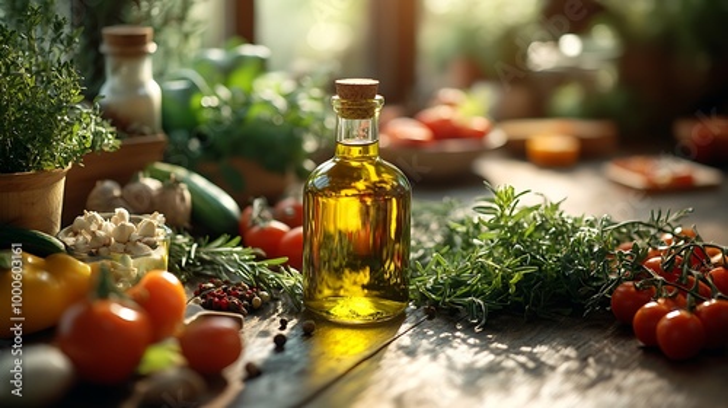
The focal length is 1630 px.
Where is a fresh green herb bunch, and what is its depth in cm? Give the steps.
Position in the image: (521, 255)
Edges: (414, 261), (673, 229)
Size in pixels = √((673 - 414)² + (261 - 229)²) = 261 px
Real size ≈ 23.3 cm
Depth = focal length · real size / size in pixels = 1630 · 23.3 / 261 = 145.5 cm
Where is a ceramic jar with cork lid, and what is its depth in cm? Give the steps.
Position in the image: (130, 80)
Edges: (124, 25), (137, 134)
Size in pixels = √((137 - 124)² + (134 - 25)²) = 110 px
Real size ≈ 11.1 cm
Depth = focal length · real size / size in pixels = 1630 · 11.1 / 110 = 164.5 cm
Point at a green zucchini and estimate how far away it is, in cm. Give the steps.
Position in the image: (203, 198)
Edges: (155, 162), (238, 230)
Size in pixels = √((238 - 155)² + (230 - 162)²) = 107 px
Real size ≈ 10.8 cm
Depth = focal length · real size / size in pixels = 1630 · 10.8 / 107 = 164.5 cm
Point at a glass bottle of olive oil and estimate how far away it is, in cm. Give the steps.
Position in the image: (355, 219)
Edges: (355, 321), (358, 79)
Size in pixels = √((358 - 355)² + (321 - 79)²) = 242 px
Real size ≈ 20.6 cm
Depth = focal length · real size / size in pixels = 1630 · 20.6 / 242 = 138.8 cm
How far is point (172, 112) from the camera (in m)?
1.740
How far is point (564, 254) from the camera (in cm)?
144.0
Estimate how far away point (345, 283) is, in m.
1.392
